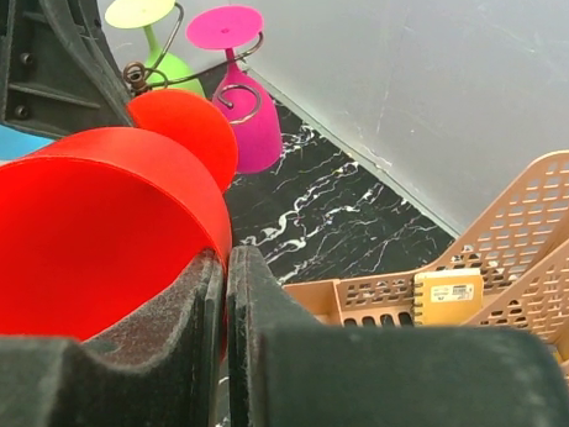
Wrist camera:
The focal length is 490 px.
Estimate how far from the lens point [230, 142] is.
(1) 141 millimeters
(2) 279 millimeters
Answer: 2
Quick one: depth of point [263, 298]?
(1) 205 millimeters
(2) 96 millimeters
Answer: 2
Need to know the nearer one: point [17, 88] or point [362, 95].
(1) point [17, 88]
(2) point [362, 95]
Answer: 1
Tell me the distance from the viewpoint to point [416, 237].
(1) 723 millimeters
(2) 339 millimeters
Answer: 1
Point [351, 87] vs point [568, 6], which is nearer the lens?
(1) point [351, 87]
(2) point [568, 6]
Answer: 2
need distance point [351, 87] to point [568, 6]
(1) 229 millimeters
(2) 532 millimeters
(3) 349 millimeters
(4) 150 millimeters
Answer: 3
